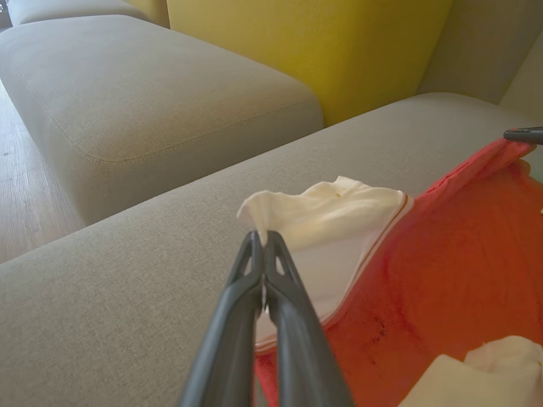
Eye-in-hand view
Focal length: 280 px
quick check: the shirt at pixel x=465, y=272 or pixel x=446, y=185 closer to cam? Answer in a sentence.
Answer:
Between pixel x=446, y=185 and the shirt at pixel x=465, y=272, the nearer to the camera turns out to be the shirt at pixel x=465, y=272.
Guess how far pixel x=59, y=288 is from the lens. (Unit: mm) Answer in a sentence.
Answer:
The camera sees pixel x=59, y=288 at a depth of 211 mm.
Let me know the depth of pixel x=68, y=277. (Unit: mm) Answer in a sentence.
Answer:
Seen from the camera, pixel x=68, y=277 lies at a depth of 220 mm.
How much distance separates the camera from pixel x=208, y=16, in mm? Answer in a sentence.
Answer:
From the viewpoint of this photo, pixel x=208, y=16 is 1021 mm away.
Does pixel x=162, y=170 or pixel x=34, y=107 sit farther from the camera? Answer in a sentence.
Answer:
Between pixel x=162, y=170 and pixel x=34, y=107, the greater distance from the camera belongs to pixel x=34, y=107.
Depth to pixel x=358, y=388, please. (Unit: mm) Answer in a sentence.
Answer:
Along the camera's viewing axis, pixel x=358, y=388 is 160 mm out.
